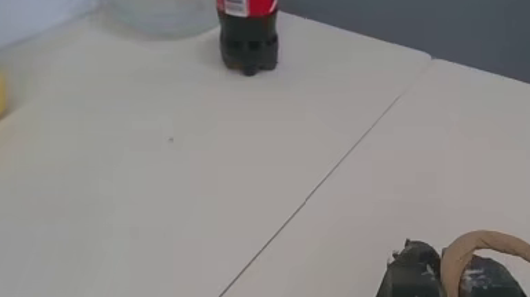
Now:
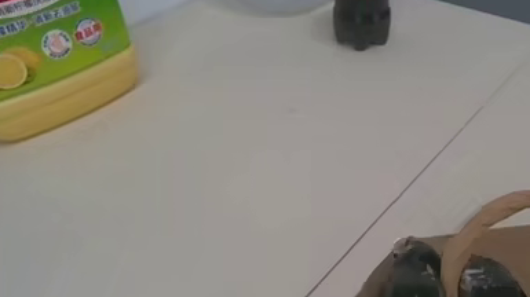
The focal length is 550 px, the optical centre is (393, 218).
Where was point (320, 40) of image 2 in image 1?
[207, 64]
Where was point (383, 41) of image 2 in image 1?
[272, 67]
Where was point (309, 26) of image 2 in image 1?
[195, 50]
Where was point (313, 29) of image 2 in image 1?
[200, 53]
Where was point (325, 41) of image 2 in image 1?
[213, 66]
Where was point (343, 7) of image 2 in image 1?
[229, 33]
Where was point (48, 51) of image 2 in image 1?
out of view
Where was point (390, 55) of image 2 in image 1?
[279, 80]
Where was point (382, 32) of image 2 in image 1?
[270, 57]
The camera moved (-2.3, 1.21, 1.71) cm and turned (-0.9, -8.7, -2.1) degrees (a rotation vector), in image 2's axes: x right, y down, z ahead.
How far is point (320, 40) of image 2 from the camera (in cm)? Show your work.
Match in image 1: (207, 64)
Lens distortion: small
Corrected for the turn = (207, 64) rotated by (0.9, 8.7, 2.1) degrees = (301, 56)
Shift in x = 301 - 320 = -19 px
Pixels from centre = 301 - 393 = -92 px
Depth = (focal length × move right - pixels from centre × move ahead) / shift = (550 × (-2.3) - (-92) × 1.71) / (-19) = (-1265 - (-157.32)) / (-19) = -1107.68 / (-19) = 58.3 cm
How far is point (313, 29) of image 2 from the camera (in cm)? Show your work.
Match in image 1: (200, 53)
Lens distortion: small
Corrected for the turn = (200, 53) rotated by (0.9, 8.7, 2.1) degrees = (295, 45)
Shift in x = 295 - 313 = -18 px
Pixels from centre = 295 - 393 = -98 px
Depth = (focal length × move right - pixels from centre × move ahead) / shift = (550 × (-2.3) - (-98) × 1.71) / (-18) = (-1265 - (-167.58)) / (-18) = -1097.42 / (-18) = 61.0 cm
